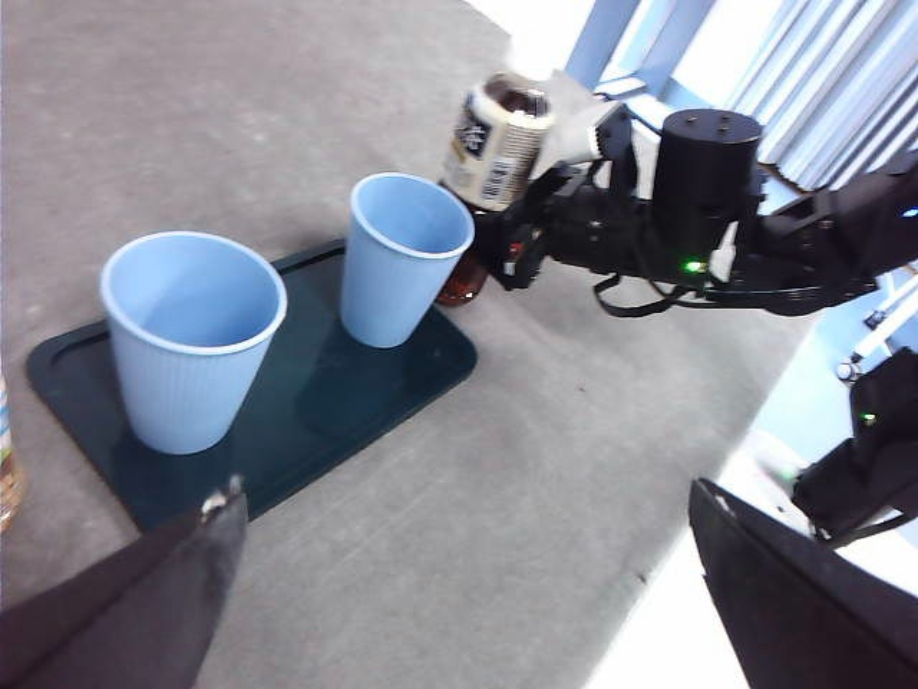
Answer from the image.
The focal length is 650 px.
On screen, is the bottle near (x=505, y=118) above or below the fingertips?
above
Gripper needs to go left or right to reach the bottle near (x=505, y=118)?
right
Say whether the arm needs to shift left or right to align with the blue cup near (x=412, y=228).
left
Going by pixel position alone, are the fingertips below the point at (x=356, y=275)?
yes
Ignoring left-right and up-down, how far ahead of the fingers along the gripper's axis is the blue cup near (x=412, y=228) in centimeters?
37.5
